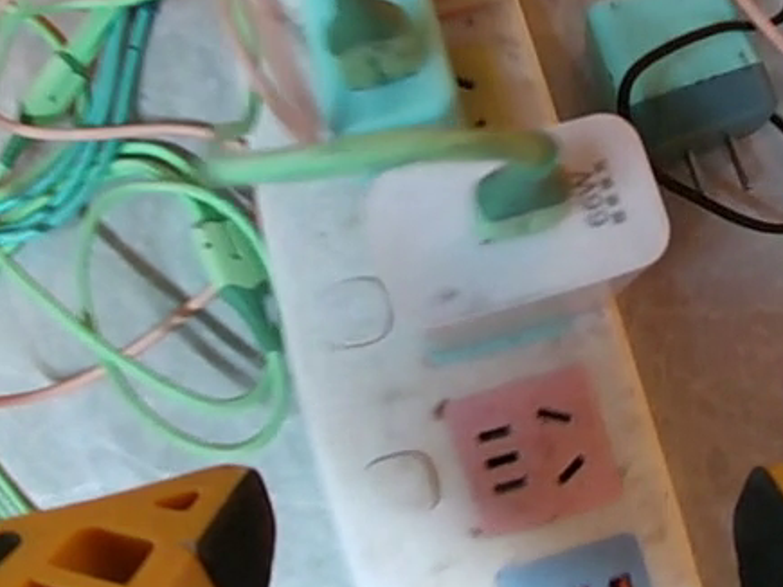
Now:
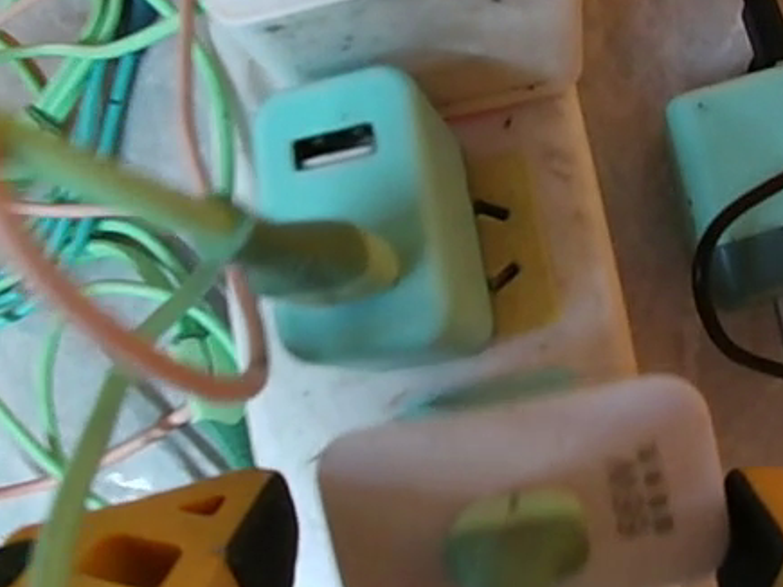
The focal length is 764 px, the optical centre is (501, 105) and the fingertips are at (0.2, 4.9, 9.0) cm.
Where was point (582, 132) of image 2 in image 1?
[525, 28]
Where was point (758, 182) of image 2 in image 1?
[660, 44]
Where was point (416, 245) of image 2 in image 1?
[428, 49]
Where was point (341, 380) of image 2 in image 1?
[353, 218]
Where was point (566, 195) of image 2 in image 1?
[517, 68]
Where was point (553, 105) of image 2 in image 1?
[502, 8]
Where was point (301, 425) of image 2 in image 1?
[319, 261]
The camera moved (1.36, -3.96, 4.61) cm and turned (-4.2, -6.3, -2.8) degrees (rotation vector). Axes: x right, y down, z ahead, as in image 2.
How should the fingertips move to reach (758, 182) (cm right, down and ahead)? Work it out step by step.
Match in image 1: (660, 44)
Lens distortion: small
Without the rotation = (660, 44) rotated by (4.2, 6.3, 2.8) degrees = (756, -5)
Parallax in y = -5 - 182 = -187 px
Pixels from centre = -5 - 105 = -110 px
Depth = (focal length · move down - pixels from centre · move ahead) / parallax = (764 · (-3.96) - (-110) · 4.61) / (-187) = (-3025.44 - (-507.1)) / (-187) = -2518.34 / (-187) = 13.5 cm
Right of the camera ≈ 4.8 cm
Down from the camera ≈ 1.4 cm
Offset = (right, down, depth) - fingertips = (4.8, 1.4, 13.5) - (0.2, 4.9, 9.0) = (4.6, -3.5, 4.5) cm
Between the fingers? no
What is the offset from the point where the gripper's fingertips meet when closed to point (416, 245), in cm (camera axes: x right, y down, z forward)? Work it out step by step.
Match in image 1: (428, 49)
Lens distortion: small
Without the rotation = (428, 49) rotated by (4.2, 6.3, 2.8) degrees = (516, -9)
Parallax in y = -9 - 245 = -254 px
Pixels from centre = -9 - 105 = -114 px
Depth = (focal length · move down - pixels from centre · move ahead) / parallax = (764 · (-3.96) - (-114) · 4.61) / (-254) = (-3025.44 - (-525.54)) / (-254) = -2499.9 / (-254) = 9.8 cm
Right of the camera = (x - centre x) · depth / focal length = (416 - 501) · 9.8 / 764 = -1.1 cm
Down from the camera = (y - centre y) · depth / focal length = (245 - 105) · 9.8 / 764 = 1.8 cm
Offset = (right, down, depth) - fingertips = (-1.1, 1.8, 9.8) - (0.2, 4.9, 9.0) = (-1.3, -3.1, 0.8) cm
Between the fingers? no
